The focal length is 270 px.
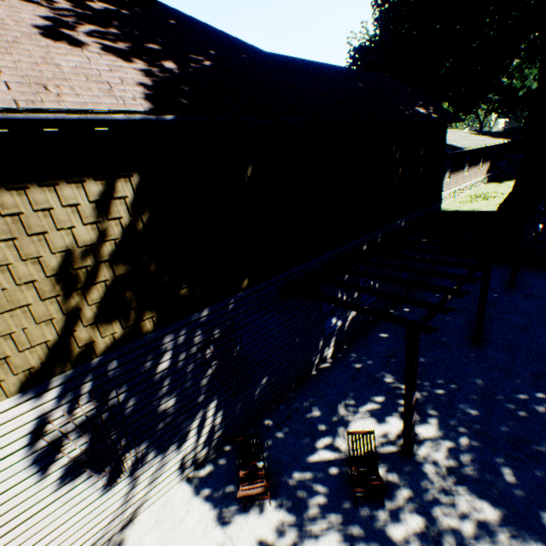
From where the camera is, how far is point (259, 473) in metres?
5.27

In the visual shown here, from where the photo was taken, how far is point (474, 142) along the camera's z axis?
26141 mm

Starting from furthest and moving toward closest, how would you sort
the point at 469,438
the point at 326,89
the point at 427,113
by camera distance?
the point at 427,113 → the point at 326,89 → the point at 469,438

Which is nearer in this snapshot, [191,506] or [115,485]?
[115,485]

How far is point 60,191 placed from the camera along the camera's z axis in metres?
3.71

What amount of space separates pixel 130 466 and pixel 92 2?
9860mm

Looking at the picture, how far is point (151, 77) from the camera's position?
186 inches

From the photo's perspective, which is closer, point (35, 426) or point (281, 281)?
point (35, 426)

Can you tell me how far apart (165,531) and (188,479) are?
89 centimetres

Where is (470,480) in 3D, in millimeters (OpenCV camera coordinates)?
(3705, 3897, 5121)

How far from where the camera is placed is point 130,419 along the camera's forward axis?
491 centimetres

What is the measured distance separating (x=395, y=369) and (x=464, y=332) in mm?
3180

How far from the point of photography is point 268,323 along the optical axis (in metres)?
6.77

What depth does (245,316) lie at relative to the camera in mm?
6234

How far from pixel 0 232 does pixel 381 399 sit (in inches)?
322

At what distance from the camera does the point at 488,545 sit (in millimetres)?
4270

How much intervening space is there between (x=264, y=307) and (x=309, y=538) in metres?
4.25

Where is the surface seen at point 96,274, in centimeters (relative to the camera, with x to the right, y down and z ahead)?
(-269, 2, 416)

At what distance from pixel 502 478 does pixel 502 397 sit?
2223mm

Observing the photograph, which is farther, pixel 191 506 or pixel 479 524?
pixel 191 506

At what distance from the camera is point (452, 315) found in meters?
10.2

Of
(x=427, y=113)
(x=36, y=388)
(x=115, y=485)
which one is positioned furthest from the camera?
(x=427, y=113)

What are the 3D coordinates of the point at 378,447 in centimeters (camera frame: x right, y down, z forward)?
(229, 380, 595)
